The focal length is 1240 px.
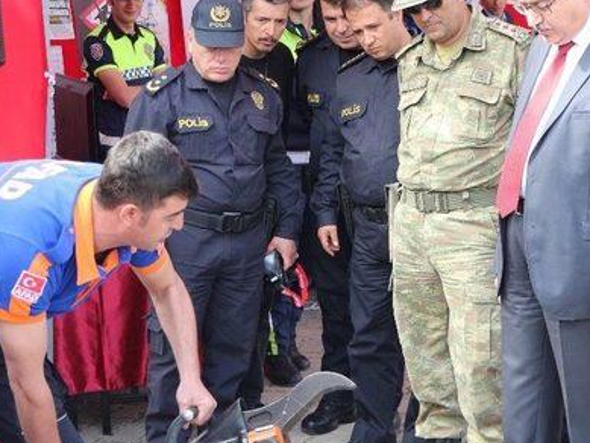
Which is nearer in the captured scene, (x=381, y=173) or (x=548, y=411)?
(x=548, y=411)

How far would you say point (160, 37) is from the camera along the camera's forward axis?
6841mm

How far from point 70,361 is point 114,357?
18cm

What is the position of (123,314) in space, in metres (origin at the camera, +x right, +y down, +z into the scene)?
(-0.72, 0.39, 5.25)

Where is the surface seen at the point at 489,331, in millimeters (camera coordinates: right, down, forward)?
(655, 371, 4180)

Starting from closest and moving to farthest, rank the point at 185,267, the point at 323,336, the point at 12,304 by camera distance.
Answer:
the point at 12,304, the point at 185,267, the point at 323,336

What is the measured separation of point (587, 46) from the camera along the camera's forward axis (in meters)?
3.40

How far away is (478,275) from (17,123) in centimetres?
185

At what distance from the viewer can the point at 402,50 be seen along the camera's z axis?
445 centimetres

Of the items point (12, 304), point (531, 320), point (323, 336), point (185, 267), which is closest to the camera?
point (12, 304)

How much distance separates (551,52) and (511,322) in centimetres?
79

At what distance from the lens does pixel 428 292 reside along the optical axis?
4.38 m

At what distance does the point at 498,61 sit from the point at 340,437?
5.98 feet

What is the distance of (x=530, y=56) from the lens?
12.4ft

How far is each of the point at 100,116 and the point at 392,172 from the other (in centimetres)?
185

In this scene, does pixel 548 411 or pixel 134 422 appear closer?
pixel 548 411

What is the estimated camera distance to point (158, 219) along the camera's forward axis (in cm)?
298

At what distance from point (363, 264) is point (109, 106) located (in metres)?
1.82

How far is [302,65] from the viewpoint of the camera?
548 centimetres

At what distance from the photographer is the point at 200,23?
4.65 m

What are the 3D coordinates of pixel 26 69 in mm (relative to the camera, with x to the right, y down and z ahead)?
(-1018, -578, 4727)

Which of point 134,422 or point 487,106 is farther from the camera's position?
point 134,422

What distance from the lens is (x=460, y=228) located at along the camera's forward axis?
421 centimetres
